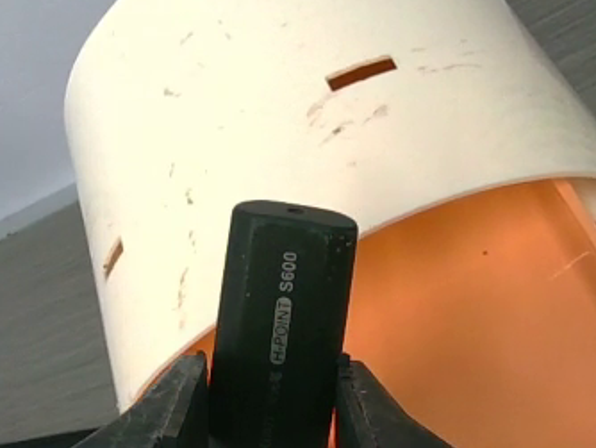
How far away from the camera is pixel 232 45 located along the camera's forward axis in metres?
0.256

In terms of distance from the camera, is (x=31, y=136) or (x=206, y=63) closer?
(x=206, y=63)

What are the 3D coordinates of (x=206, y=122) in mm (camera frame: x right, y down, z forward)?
(-32, -35, 246)

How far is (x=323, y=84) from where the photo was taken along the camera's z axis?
9.15 inches

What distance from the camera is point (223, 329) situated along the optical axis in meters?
0.136

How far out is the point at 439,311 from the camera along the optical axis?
0.830 feet

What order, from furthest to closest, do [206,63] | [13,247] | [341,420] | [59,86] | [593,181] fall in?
[13,247], [59,86], [206,63], [593,181], [341,420]

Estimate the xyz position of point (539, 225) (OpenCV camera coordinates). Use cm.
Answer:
(8.4, 0.1, 24.5)

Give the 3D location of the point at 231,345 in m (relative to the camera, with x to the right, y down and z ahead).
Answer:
(-0.013, 0.024, 0.135)

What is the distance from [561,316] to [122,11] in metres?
0.208

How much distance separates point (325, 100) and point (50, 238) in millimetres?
526

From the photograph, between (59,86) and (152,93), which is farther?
(59,86)

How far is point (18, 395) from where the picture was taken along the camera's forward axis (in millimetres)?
637

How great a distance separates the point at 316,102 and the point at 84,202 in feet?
0.405

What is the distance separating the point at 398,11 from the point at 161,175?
100 mm

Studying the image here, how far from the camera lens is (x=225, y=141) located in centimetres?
23.8

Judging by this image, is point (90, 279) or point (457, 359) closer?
point (457, 359)

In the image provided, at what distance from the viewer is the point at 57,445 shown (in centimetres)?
57.8

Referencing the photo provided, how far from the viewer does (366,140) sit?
0.710 feet

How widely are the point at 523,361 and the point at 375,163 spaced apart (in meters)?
0.086

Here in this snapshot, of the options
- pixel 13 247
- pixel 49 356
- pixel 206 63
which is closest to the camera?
pixel 206 63

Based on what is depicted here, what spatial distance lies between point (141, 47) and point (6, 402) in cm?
48.5

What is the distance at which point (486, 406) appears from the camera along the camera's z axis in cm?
23.4
